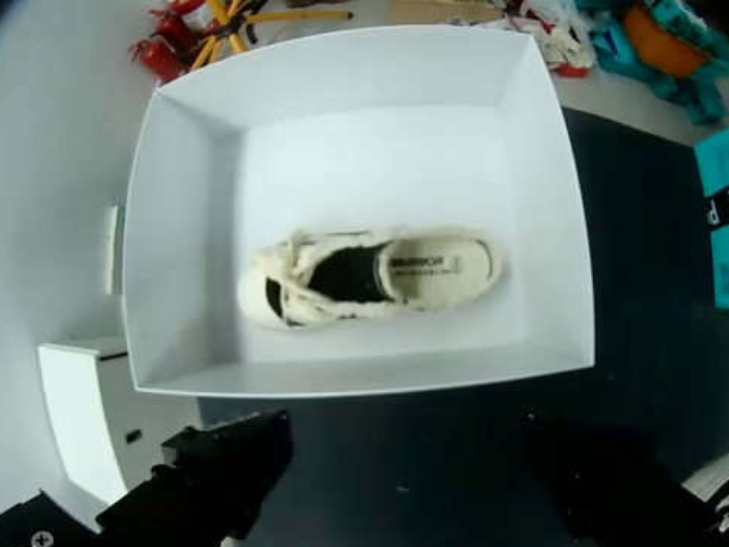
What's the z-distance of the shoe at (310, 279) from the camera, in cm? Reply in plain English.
Along the camera's viewing axis, the shoe at (310, 279) is 28.1 cm out.
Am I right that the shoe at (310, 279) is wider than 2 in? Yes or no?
Yes
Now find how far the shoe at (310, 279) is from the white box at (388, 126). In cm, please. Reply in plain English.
The real-world distance between the white box at (388, 126) and the shoe at (310, 279) is approximately 20.5 cm.
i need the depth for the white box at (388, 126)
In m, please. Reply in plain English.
The white box at (388, 126) lies at roughly 0.339 m from the camera.
